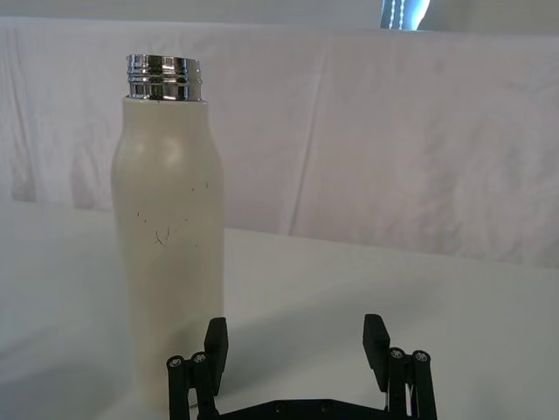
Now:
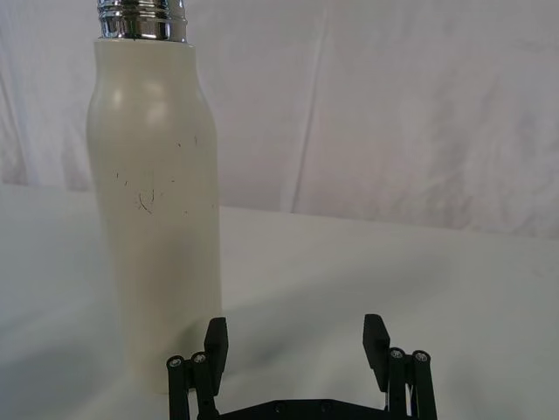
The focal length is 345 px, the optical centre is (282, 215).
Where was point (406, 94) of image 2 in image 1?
[399, 126]
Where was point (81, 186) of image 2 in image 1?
[88, 204]
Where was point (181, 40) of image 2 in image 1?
[197, 99]
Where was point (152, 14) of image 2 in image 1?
[173, 80]
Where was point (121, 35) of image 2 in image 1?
[146, 97]
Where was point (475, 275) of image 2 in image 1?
[461, 301]
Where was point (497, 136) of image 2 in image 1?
[485, 168]
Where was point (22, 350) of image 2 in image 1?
[36, 364]
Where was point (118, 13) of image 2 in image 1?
[145, 79]
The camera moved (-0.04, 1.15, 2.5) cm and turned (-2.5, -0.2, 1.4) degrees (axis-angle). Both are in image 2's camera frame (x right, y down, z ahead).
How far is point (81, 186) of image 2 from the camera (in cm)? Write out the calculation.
Match in image 1: (88, 204)
Lens distortion: small
With the camera's turn undone = (88, 204) rotated by (2.5, 0.2, -1.4) degrees = (89, 194)
Disparity in x = 89 − 81 = 8 px, too small to triangulate
Depth ≈ 63.8 cm
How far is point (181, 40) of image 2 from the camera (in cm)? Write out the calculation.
Match in image 1: (197, 99)
Lens distortion: small
With the camera's turn undone = (197, 99) rotated by (2.5, 0.2, -1.4) degrees = (194, 84)
Disparity in y = 84 − 40 = 44 px
Pixels from centre = 84 − 215 = -131 px
Depth = (focal length × move down − pixels from centre × move ahead) ÷ disparity = (345 × 1.15 − (-131) × 2.5) ÷ 44 = (396.75 − (-327.5)) ÷ 44 = 724.25 ÷ 44 = 16.5 cm
